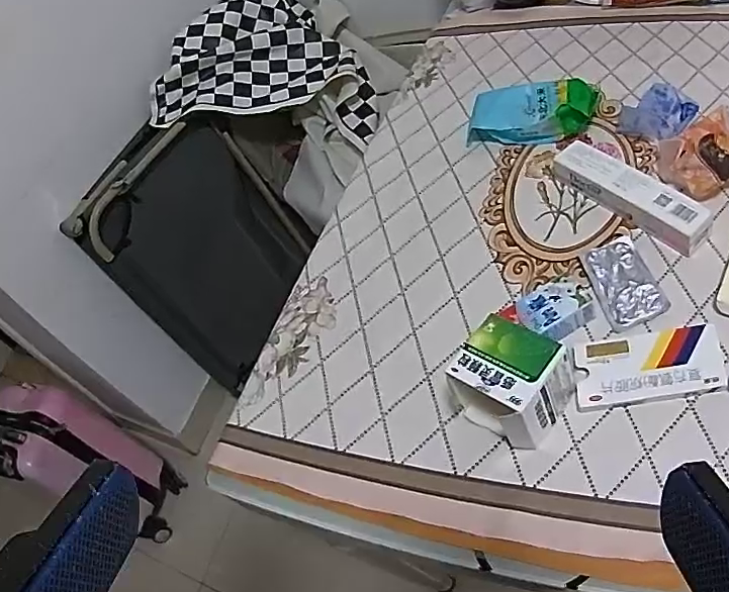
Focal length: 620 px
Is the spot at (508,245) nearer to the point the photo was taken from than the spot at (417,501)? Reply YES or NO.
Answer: NO
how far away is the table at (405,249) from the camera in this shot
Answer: 80.4 cm
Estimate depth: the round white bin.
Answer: round white bin not found
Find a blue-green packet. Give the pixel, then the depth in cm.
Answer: (532,109), 83.1 cm
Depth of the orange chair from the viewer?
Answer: can't see any orange chair
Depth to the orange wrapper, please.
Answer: 63.5 cm
